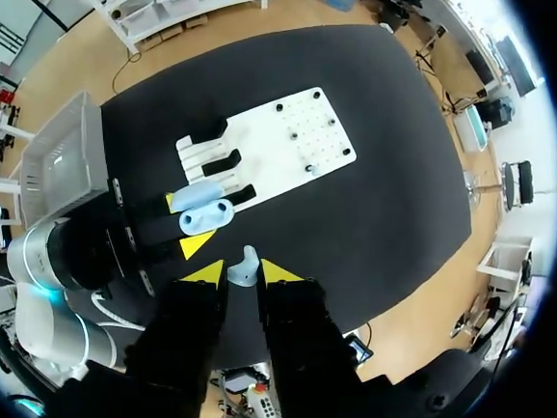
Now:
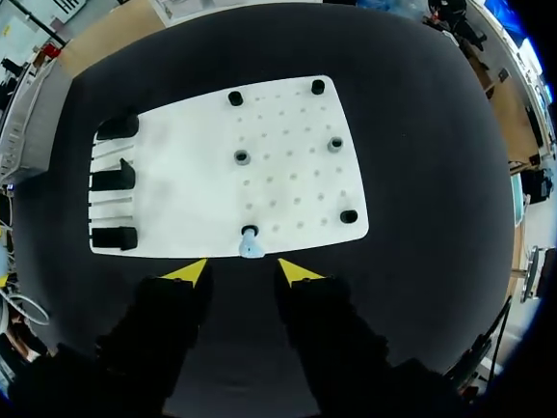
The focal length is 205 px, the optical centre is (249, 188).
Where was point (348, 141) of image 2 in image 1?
[336, 119]
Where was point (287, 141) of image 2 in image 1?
[310, 124]
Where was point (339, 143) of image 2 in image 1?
[333, 121]
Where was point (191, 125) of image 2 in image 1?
[259, 125]
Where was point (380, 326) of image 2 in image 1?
[380, 203]
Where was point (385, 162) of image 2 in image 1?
[355, 124]
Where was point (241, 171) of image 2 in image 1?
[294, 142]
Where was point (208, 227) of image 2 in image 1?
[288, 173]
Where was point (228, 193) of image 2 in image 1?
[292, 154]
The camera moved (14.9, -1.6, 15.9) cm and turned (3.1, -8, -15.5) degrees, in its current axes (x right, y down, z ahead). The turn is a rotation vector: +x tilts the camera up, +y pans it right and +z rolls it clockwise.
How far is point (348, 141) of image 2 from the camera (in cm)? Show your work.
In image 1: (336, 119)
Lens distortion: too large to triangulate
Depth by eye: about 16.2 cm
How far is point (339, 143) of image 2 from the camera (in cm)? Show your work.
In image 1: (333, 121)
Lens distortion: too large to triangulate
Depth by eye: about 15.6 cm
